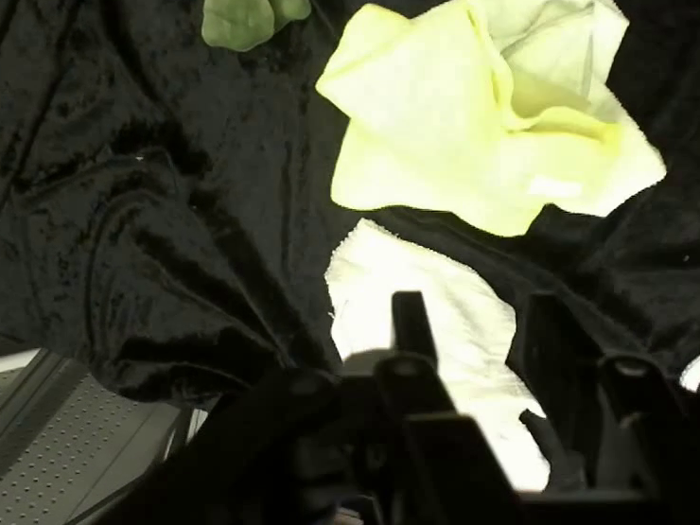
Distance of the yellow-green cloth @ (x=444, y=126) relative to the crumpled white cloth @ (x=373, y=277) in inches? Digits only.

5.7

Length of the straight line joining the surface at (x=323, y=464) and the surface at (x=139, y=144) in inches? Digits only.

18.8

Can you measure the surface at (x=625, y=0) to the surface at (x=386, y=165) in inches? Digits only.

7.6

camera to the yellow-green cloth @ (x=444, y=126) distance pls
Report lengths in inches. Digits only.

16.8

